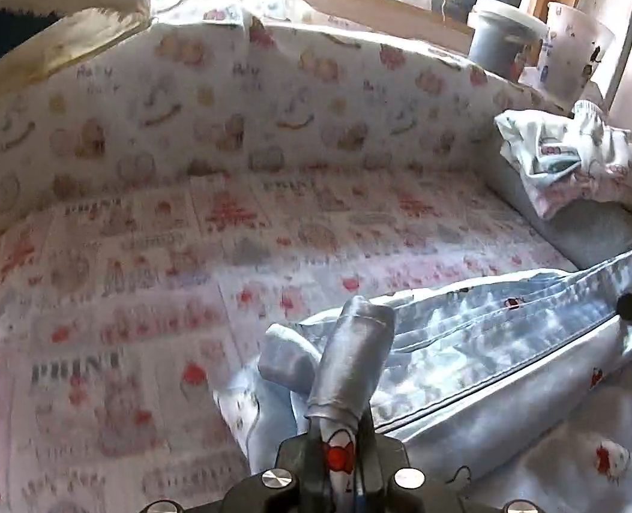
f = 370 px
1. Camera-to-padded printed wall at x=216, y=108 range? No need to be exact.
29 cm
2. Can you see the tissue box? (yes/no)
no
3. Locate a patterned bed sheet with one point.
x=96, y=300
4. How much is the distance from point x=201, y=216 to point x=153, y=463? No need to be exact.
19 cm
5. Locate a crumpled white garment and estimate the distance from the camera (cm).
x=583, y=156, 29 cm
